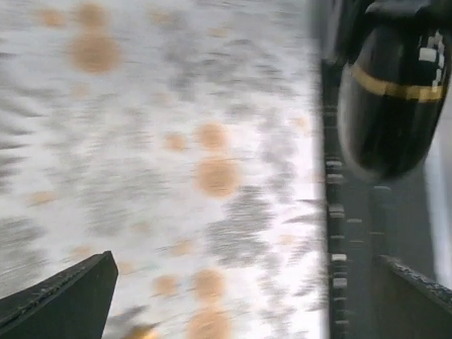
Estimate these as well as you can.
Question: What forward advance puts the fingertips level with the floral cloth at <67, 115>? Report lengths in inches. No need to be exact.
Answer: 10

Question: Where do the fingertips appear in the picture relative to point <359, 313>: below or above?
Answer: above

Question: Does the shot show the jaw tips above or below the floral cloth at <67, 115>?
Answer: below

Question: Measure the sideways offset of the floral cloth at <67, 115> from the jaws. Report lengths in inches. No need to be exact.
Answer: left 7

